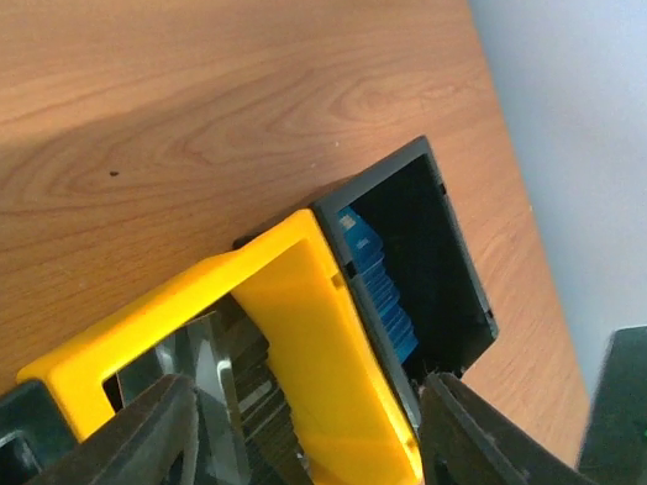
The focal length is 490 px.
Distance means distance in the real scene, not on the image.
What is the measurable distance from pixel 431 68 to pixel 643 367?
1.315 feet

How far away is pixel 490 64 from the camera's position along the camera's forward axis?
26.23 inches

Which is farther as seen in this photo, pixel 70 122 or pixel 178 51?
pixel 178 51

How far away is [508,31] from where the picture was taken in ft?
2.106

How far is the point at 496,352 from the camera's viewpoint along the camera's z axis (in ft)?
1.637

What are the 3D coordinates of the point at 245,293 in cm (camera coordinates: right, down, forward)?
(-3.9, 2.5, 23.8)

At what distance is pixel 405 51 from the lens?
46.1 cm

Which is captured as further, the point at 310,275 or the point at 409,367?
the point at 409,367

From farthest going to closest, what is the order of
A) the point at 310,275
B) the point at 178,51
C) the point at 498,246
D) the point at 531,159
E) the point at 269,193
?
the point at 531,159 → the point at 498,246 → the point at 269,193 → the point at 178,51 → the point at 310,275

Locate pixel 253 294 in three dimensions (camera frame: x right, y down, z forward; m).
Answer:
(-0.034, 0.025, 0.235)

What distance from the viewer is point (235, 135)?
0.285 m

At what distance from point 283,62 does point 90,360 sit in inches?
10.06

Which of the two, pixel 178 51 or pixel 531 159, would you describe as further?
pixel 531 159

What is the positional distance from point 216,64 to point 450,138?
29.2 centimetres

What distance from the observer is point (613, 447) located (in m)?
0.163

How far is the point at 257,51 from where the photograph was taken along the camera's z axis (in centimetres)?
31.0

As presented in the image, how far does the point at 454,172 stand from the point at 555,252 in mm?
289

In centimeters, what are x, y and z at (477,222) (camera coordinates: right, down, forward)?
(16.1, -2.1, 51.6)

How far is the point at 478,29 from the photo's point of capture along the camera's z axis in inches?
26.06

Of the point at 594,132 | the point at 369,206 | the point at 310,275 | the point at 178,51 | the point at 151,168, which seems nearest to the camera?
the point at 310,275

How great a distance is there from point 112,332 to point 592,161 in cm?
65.6

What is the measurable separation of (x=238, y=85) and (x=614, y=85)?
514 millimetres

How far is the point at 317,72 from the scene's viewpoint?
0.354 m
